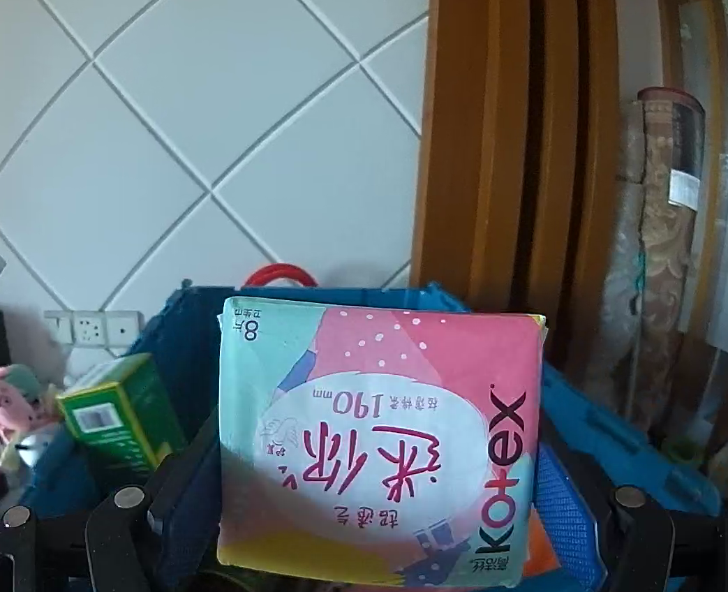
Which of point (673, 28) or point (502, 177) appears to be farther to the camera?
point (673, 28)

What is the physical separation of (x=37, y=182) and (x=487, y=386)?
39.44 inches

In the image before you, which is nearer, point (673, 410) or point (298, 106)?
point (298, 106)

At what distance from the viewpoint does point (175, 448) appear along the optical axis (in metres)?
0.25

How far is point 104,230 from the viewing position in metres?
0.79

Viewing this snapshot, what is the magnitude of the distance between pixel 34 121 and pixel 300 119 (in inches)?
24.02

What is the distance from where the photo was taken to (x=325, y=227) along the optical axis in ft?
2.97

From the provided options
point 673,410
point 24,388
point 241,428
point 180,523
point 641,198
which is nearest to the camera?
point 180,523

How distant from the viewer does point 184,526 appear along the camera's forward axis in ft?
0.24

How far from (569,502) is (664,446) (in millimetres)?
1287

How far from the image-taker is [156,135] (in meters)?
0.77

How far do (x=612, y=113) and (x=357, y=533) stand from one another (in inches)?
42.25

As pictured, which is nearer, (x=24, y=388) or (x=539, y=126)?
(x=24, y=388)

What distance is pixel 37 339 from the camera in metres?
0.79

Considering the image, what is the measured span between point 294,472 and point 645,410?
1291 millimetres

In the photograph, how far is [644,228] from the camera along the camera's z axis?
3.175 feet

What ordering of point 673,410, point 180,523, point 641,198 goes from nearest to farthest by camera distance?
1. point 180,523
2. point 641,198
3. point 673,410

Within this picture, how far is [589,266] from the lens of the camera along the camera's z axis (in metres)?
0.93

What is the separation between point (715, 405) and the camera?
3.416 ft

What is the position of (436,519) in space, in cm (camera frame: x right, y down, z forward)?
(1.6, 5.1, 8.8)

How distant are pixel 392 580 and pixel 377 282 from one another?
0.88 m

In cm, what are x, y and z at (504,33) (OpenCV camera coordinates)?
(28.3, -53.8, 73.1)

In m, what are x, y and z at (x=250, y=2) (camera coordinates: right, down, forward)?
(-0.247, -0.620, 0.736)
